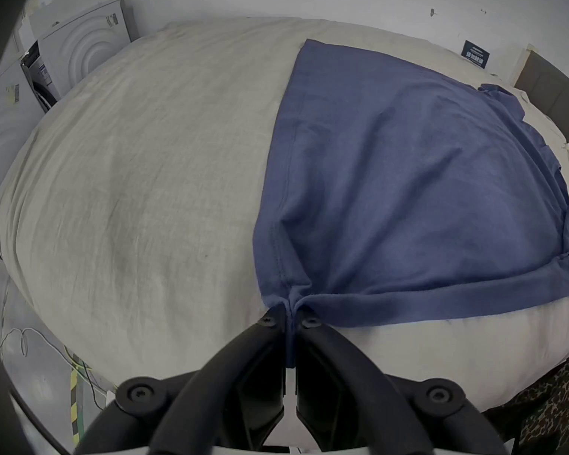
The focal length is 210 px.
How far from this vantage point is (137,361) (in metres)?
0.10

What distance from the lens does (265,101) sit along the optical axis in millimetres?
213

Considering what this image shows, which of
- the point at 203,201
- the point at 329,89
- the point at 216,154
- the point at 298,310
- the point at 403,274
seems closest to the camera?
the point at 298,310

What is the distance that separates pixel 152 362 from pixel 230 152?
17.8 centimetres

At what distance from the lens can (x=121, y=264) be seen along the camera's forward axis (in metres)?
0.13

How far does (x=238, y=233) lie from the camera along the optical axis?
143mm

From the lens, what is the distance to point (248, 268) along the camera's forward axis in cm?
13.3

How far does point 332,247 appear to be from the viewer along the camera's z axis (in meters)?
0.14

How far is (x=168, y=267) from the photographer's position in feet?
0.43

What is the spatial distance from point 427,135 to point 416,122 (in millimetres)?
25

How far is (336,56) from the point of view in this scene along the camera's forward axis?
0.920 ft

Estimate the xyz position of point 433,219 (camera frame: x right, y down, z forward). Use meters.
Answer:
(0.123, -0.005, 0.146)

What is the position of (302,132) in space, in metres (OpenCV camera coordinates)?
(0.017, -0.089, 0.184)

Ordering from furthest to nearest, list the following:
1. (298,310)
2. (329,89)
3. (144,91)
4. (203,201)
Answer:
1. (144,91)
2. (329,89)
3. (203,201)
4. (298,310)

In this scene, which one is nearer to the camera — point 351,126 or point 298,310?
point 298,310

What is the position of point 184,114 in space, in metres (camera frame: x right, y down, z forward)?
(-0.120, -0.131, 0.209)

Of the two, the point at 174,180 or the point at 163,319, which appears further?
the point at 174,180

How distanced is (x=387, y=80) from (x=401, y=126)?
0.13 m

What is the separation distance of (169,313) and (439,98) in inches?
16.83

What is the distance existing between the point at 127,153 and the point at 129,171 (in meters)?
0.03

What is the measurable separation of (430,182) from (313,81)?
196 mm

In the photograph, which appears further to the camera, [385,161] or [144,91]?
[144,91]

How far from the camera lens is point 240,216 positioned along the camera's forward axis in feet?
0.49
